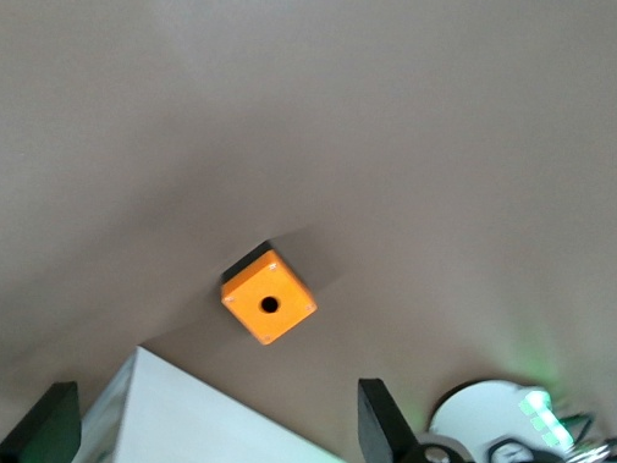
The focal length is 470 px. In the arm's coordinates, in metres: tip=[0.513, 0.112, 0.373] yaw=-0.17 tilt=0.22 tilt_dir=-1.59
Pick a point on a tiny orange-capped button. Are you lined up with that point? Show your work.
Tiny orange-capped button: pixel (264, 295)
Where the gripper would land: (224, 159)
Gap right in the image ≈ 0.040 m
Gap up in the image ≈ -0.135 m
Image right, in the arm's axes = (cos(yaw), sin(yaw)) = (cos(-0.17), sin(-0.17)) = (0.986, -0.169)
Image up, in the arm's axes = (-sin(yaw), cos(yaw)) = (0.169, 0.986)
Move = gap right · image right + gap up · image up = 0.040 · (0.986, -0.169) + (-0.135) · (0.169, 0.986) = (0.017, -0.140) m
New position = tip + move = (0.513, 0.112) + (0.017, -0.140) = (0.530, -0.028) m
Length of the move = √(0.017² + (-0.140)²) = 0.141 m
Lined up (within 0.02 m)? 0.141 ≥ 0.02, so no
